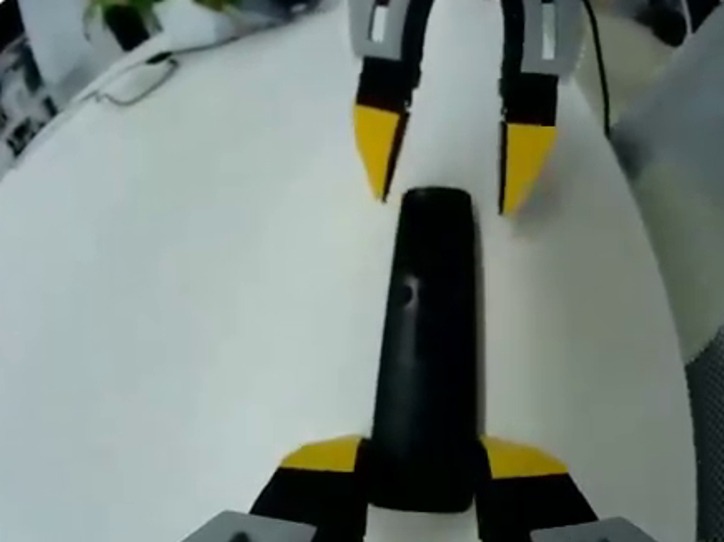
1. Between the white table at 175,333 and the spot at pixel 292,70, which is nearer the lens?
white table at 175,333
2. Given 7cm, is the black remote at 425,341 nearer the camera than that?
No.
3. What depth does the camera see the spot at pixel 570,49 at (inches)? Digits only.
3.9
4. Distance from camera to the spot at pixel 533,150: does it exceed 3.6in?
Yes.
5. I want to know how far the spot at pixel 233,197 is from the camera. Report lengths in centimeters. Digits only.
22.3
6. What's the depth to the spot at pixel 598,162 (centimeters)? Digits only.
19.2
